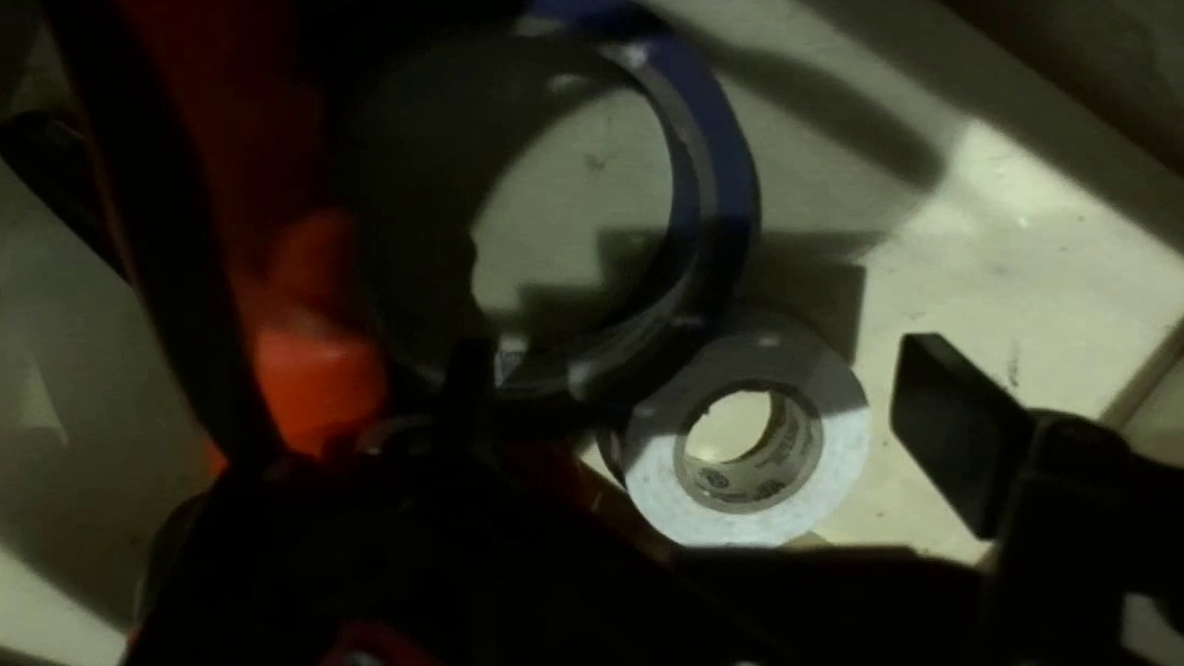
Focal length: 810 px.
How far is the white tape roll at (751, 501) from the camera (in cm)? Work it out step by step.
True span ≈ 5.8 cm
Opposite edges: (659, 530), (839, 357)
Span in the image = √((839 − 659)² + (530 − 357)²) = 250 px
Depth = focal length × true span ÷ span in the image = 810 × 5.8 ÷ 250 = 18.8 cm
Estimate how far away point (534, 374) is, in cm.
18.0
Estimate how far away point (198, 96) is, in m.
0.114
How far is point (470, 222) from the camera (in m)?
0.182
